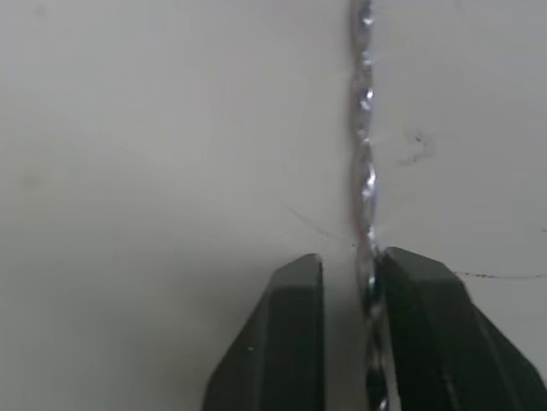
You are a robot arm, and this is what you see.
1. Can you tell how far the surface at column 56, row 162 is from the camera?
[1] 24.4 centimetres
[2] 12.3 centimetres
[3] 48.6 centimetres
[2] 12.3 centimetres
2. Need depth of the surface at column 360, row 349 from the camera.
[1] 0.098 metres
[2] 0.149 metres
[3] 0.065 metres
[1] 0.098 metres
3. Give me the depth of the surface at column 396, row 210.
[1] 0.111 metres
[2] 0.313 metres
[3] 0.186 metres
[1] 0.111 metres
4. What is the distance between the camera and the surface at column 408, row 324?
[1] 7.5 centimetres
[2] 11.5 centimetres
[1] 7.5 centimetres
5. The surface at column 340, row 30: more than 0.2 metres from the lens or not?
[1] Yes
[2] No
[2] No
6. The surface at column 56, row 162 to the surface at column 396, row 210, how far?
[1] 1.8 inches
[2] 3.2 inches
[2] 3.2 inches
